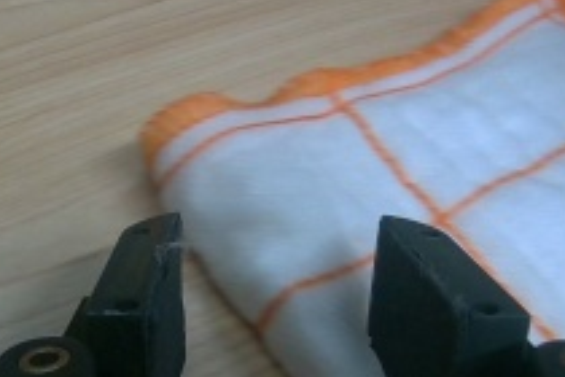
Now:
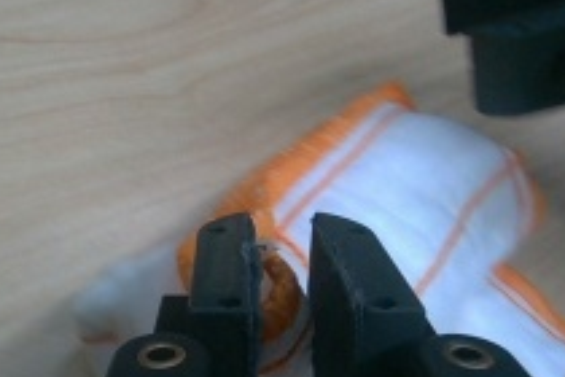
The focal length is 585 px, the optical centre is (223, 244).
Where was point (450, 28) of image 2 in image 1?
moved
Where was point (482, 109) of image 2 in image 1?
moved
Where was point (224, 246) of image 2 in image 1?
on the gripper
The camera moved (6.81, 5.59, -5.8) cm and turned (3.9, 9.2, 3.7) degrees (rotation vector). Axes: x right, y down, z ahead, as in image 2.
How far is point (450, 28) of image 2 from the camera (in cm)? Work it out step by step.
In image 1: it moved, so can't triangulate
Estimated depth ≈ 18.6 cm
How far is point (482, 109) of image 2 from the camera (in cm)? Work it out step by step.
In image 1: it moved, so can't triangulate
Estimated depth ≈ 14.7 cm
